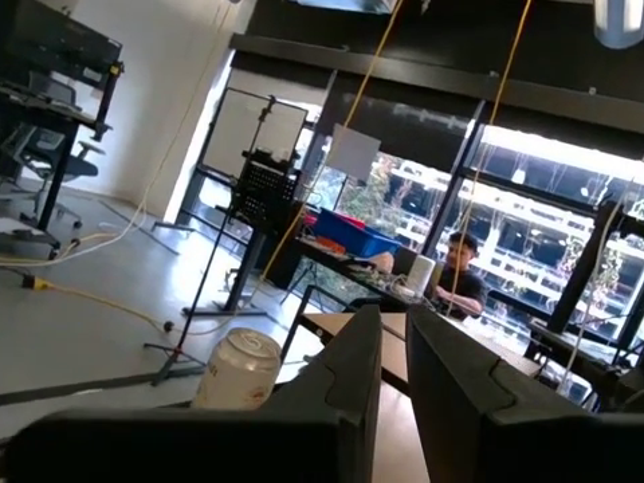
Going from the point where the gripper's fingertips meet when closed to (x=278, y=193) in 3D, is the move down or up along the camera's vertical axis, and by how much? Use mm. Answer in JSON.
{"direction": "up", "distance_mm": 309}

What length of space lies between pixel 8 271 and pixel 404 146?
298.5 centimetres

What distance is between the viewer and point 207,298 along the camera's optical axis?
3.367 metres

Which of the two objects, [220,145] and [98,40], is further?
[220,145]

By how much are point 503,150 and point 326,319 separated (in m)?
3.367

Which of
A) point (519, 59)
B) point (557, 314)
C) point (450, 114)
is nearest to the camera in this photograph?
point (557, 314)

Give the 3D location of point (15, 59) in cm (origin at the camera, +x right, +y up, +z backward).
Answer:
(-194.2, 115.4, -287.5)

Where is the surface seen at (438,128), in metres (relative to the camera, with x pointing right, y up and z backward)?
(0.994, 0.967, -3.657)

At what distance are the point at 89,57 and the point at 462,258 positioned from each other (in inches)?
112.96

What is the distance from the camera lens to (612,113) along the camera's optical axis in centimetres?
291.0

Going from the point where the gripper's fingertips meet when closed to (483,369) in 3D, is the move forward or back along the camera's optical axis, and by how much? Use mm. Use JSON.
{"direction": "back", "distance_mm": 40}

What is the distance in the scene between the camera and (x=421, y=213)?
3681 mm

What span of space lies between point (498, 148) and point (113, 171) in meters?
3.732

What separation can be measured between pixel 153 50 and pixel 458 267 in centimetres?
359.5

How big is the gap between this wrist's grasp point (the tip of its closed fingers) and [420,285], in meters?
2.346

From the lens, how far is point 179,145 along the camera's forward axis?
192.85 inches

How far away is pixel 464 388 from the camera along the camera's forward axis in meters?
0.063

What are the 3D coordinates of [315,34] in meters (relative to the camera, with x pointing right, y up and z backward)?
(-0.054, 2.049, -4.311)

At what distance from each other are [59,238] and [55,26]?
1.440 metres

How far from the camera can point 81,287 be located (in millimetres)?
2768

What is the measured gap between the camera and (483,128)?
3483 mm

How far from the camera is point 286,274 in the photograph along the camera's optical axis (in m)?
4.285

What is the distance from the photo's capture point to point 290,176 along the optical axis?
8.691ft

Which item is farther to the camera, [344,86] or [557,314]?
[344,86]

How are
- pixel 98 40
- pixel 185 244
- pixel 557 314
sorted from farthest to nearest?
pixel 185 244
pixel 98 40
pixel 557 314

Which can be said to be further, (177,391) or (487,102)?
(487,102)

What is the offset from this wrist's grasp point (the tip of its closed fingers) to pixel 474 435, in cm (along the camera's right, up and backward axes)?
(0.4, -0.7, 5.0)
